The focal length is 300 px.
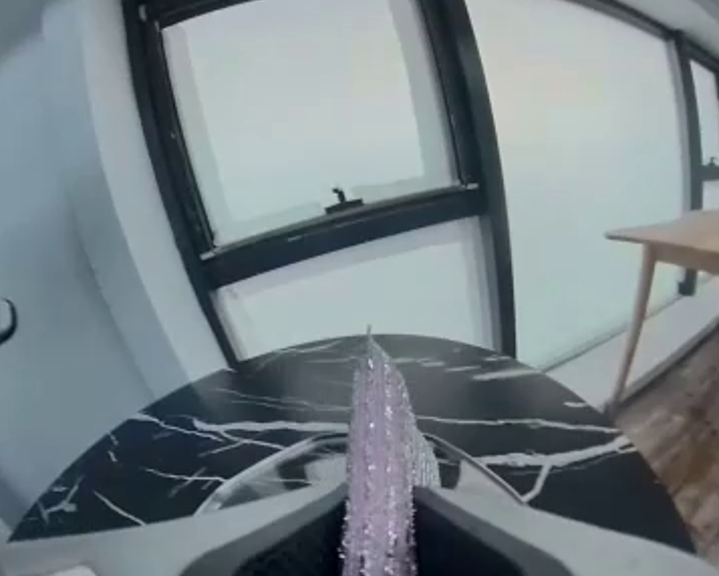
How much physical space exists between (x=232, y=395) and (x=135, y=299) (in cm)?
26.9

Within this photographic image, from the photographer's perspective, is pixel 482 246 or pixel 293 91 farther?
pixel 482 246

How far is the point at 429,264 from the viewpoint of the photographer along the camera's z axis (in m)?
1.006

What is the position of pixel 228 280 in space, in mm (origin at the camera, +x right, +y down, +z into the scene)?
(-366, -25, 827)

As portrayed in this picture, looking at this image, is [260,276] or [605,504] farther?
[260,276]

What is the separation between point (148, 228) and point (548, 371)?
5.102 feet

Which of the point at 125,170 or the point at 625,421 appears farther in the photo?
the point at 625,421

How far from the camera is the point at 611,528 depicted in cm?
12.7

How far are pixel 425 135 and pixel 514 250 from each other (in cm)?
51.7

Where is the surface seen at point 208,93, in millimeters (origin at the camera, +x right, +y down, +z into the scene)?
(-433, -561, 774)

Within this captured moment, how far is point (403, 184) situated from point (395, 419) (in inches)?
37.23

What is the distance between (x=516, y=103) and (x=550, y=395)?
107.6 cm

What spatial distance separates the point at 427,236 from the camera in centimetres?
98.0

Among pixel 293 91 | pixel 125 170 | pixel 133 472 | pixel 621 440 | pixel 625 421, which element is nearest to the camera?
pixel 621 440

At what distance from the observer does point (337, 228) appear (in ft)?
2.850

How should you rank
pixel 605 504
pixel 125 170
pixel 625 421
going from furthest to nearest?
1. pixel 625 421
2. pixel 125 170
3. pixel 605 504

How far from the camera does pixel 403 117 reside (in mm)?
909

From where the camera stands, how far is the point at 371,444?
9.3 centimetres

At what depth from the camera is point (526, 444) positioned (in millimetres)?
227

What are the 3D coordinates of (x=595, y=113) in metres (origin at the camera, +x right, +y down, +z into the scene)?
(0.973, -0.786, 1.011)

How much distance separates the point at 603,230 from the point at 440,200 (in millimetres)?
874

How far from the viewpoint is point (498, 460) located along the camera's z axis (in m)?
0.221

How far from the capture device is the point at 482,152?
860 millimetres
